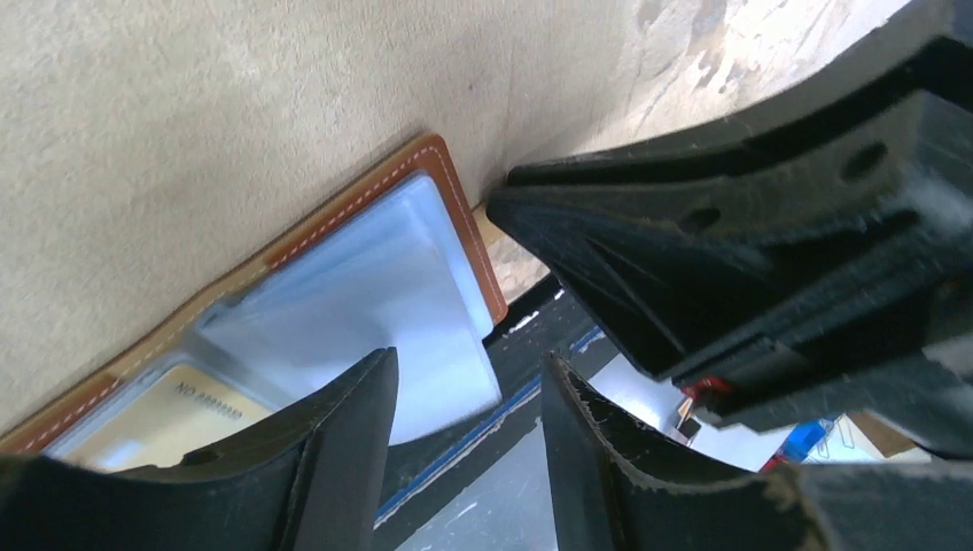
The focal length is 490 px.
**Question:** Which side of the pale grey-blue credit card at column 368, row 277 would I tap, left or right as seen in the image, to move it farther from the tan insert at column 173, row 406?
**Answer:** Left

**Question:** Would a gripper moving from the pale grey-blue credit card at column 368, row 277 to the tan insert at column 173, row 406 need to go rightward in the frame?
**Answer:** No

